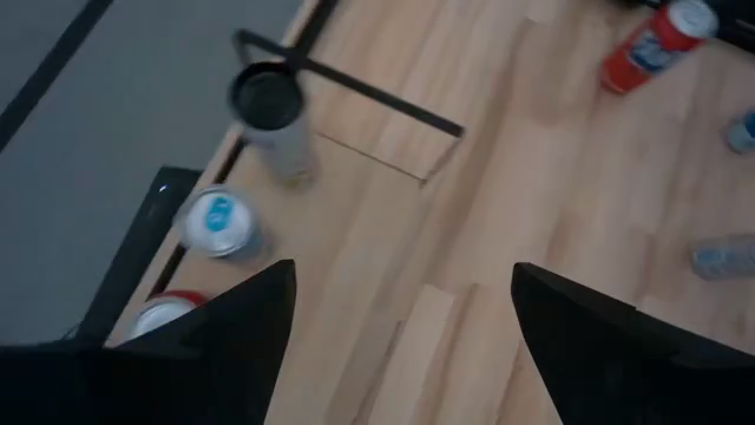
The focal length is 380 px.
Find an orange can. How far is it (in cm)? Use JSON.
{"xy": [682, 25], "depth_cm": 43.4}
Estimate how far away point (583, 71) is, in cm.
55.3
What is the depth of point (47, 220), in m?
1.20
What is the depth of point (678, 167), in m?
0.54
